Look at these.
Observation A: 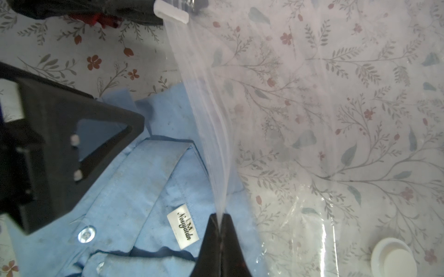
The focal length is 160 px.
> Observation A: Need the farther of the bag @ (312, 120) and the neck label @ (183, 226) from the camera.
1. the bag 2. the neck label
1
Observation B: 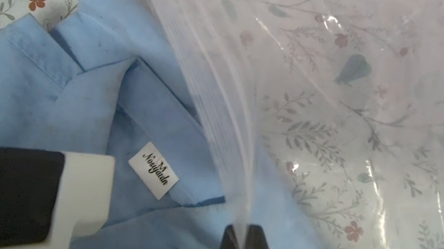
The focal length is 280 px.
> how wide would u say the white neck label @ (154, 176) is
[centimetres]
1.8 cm.
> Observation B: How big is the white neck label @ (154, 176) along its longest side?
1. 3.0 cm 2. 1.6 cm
1
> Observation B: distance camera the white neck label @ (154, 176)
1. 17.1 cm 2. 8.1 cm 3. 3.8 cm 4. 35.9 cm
1
